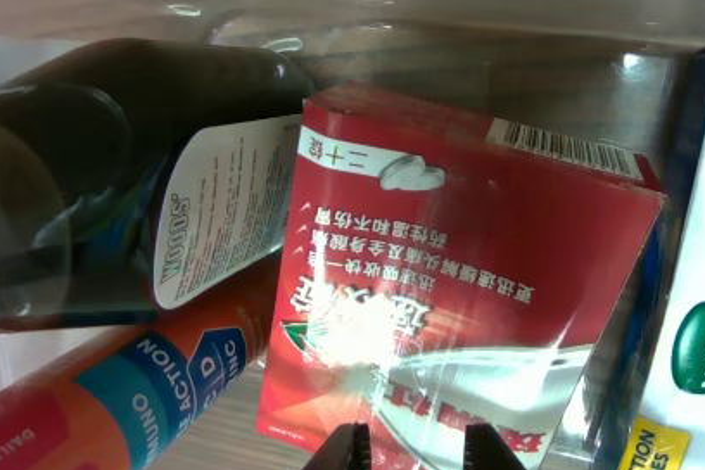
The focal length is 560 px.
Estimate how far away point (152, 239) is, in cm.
9.5
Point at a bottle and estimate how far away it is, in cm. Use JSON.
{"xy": [68, 203], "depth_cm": 8.3}
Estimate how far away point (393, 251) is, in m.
0.107
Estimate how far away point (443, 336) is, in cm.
11.1
